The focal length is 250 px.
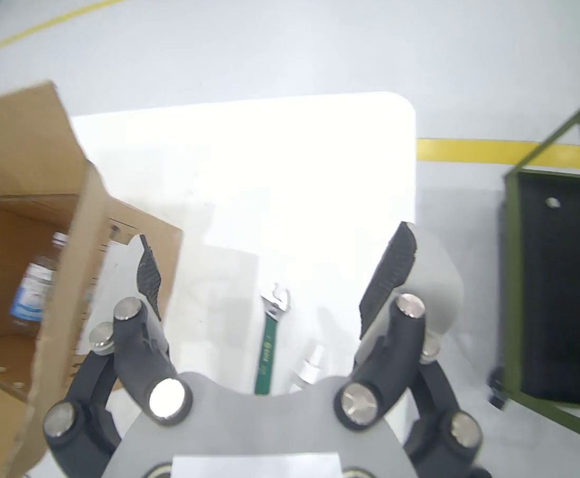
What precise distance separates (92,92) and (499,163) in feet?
7.477

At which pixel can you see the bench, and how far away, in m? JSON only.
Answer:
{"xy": [258, 143], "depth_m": 0.431}

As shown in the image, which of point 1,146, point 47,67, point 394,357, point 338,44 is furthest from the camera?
point 47,67

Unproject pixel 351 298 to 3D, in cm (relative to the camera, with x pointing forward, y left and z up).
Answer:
(35.0, -8.0, -8.0)

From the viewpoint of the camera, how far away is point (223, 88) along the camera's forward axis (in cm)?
129.3

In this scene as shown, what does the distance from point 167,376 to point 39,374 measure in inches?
7.78

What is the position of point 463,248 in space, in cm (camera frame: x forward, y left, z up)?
(90.6, -60.7, -3.3)

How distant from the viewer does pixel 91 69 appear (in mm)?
1530

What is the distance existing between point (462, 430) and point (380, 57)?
1491 mm

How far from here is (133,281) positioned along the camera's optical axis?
85 mm

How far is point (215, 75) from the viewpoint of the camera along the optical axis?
1327mm

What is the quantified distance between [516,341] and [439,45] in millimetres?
1270

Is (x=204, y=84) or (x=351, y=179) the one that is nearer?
(x=351, y=179)

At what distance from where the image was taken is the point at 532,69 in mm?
1019

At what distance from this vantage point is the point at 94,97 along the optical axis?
145.6cm

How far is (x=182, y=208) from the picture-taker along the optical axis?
431 mm

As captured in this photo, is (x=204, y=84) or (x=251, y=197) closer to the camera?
(x=251, y=197)

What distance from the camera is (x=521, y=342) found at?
683 millimetres

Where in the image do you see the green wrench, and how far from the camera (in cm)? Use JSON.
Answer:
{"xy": [269, 342], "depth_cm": 34.9}
